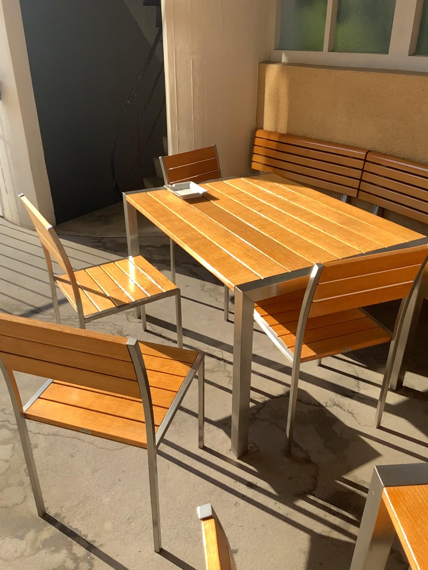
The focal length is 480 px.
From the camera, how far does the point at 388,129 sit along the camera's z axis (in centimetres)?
291

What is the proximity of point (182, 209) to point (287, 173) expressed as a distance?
163cm

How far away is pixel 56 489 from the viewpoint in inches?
67.4

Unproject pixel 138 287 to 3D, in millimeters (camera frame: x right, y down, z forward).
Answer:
(-339, 17, 2105)

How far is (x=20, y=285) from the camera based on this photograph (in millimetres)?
3096

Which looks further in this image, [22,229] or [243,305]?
[22,229]

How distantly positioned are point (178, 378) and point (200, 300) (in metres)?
1.40

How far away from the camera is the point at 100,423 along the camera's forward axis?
140 centimetres

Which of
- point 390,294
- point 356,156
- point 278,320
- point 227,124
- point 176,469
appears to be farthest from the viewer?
point 227,124

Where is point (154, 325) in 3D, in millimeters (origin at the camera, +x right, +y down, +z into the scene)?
(-349, 239, 2727)

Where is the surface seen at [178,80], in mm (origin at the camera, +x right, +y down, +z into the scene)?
(-254, -1415, 3316)

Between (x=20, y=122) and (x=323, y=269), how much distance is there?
2.97 metres

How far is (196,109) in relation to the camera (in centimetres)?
345

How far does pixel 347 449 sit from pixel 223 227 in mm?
1033

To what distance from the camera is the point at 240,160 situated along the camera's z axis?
382 centimetres

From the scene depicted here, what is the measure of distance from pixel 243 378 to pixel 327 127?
6.66ft

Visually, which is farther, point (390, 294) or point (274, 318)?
point (274, 318)

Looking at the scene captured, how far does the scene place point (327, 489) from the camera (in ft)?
5.67

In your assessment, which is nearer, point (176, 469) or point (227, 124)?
point (176, 469)

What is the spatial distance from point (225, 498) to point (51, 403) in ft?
2.33

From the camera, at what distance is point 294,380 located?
1.73m

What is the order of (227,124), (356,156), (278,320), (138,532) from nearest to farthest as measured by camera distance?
(138,532) < (278,320) < (356,156) < (227,124)

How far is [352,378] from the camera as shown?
2301mm
